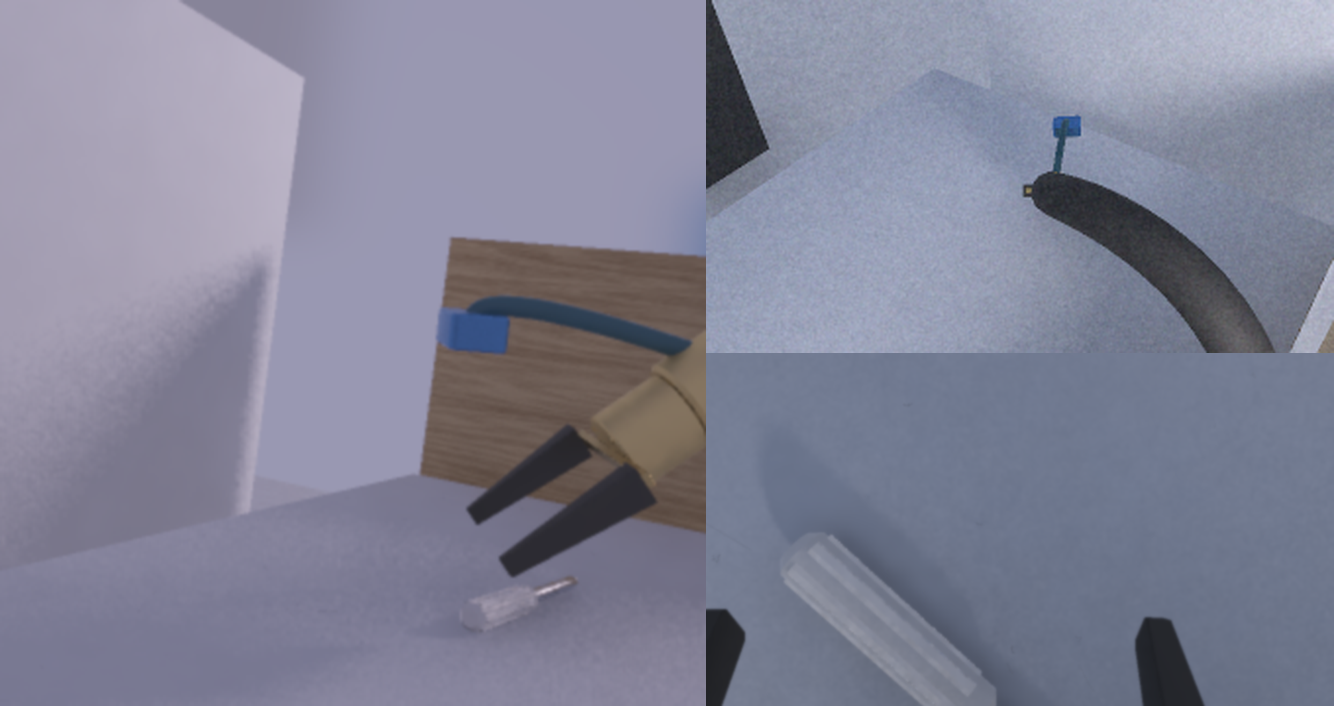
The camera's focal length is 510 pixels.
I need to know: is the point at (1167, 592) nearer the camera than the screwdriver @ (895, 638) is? No
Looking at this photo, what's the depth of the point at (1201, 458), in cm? 17.3
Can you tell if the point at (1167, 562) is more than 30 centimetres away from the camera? No
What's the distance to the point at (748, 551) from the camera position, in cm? 16.0
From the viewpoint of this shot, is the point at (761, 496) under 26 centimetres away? Yes
